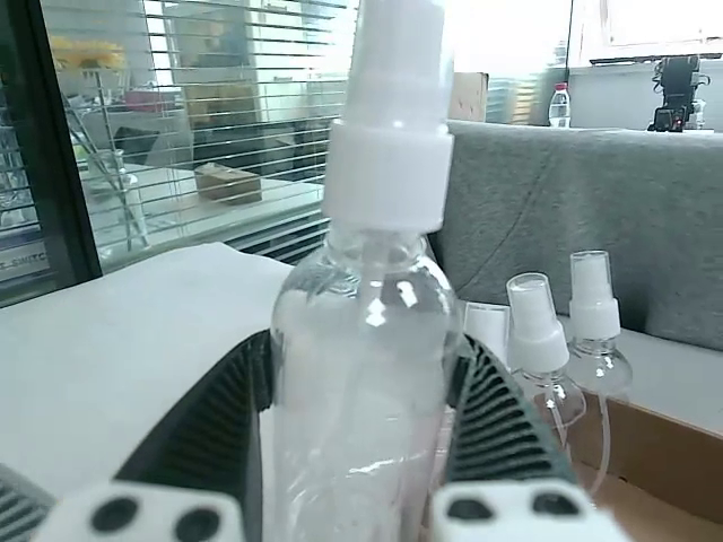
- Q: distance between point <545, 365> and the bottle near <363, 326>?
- 142 mm
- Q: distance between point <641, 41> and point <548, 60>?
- 471 mm
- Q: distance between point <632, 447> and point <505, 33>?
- 1553 mm
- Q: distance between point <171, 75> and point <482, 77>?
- 800 mm
